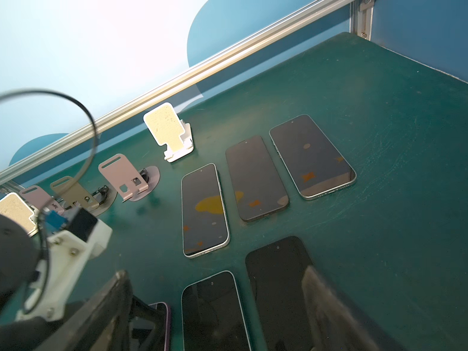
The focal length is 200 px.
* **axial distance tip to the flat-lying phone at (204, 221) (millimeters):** 174
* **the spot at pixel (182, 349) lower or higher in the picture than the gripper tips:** lower
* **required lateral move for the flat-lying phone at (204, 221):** left
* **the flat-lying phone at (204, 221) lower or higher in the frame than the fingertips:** higher
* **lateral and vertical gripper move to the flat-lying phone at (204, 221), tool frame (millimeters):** left by 10, then down by 122
